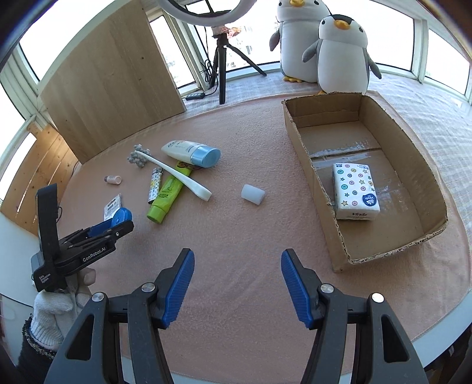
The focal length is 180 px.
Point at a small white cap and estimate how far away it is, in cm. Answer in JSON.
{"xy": [250, 192], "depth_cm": 24.6}
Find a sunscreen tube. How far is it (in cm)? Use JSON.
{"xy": [173, 185], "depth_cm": 29.2}
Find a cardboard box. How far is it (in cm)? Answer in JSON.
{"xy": [332, 128], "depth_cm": 27.2}
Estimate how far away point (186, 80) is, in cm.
49.9
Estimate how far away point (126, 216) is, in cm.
24.0
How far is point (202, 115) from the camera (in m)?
0.406
